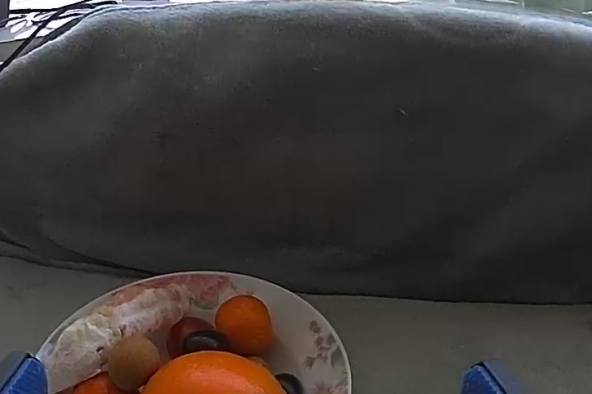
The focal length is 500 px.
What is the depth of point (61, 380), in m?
0.239
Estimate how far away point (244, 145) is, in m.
0.306
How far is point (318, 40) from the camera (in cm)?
26.7
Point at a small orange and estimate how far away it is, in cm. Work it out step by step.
Pixel: (245, 319)
Edge pixels: (227, 299), (266, 349)
Apparent size = sqrt((266 - 227)^2 + (349 - 299)^2) = 63 px
Actual size ≈ 3.6 cm
Depth = focal length * actual size / apparent size = 500 * 3.6 / 63 = 28.6 cm
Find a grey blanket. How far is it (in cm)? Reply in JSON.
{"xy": [309, 145], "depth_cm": 30.0}
